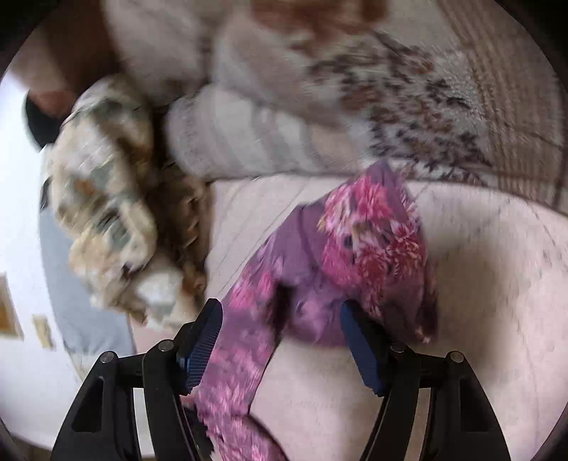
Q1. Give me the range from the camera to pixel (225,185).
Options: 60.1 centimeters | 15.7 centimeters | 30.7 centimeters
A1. 30.7 centimeters

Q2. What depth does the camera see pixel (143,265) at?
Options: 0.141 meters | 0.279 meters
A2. 0.279 meters

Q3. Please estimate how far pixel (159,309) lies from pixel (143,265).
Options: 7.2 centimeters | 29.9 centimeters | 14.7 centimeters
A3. 14.7 centimeters

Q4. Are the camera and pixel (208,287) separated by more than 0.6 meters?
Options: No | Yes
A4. No

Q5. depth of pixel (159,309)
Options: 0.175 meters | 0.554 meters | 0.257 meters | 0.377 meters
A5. 0.377 meters

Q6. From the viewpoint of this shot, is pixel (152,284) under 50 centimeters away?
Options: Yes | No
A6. Yes

